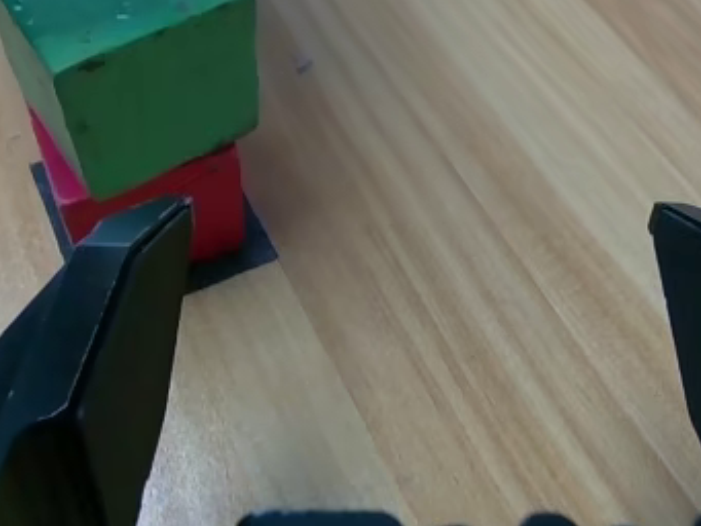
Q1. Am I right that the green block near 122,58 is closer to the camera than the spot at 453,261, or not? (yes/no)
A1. Yes

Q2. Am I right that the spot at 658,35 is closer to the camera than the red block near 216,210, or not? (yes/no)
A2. No

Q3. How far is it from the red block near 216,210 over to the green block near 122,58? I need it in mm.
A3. 58 millimetres

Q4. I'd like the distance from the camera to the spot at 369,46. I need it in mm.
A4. 252 millimetres

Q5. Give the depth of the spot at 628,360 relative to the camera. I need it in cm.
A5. 20.3 centimetres

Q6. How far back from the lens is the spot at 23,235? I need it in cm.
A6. 20.8 centimetres

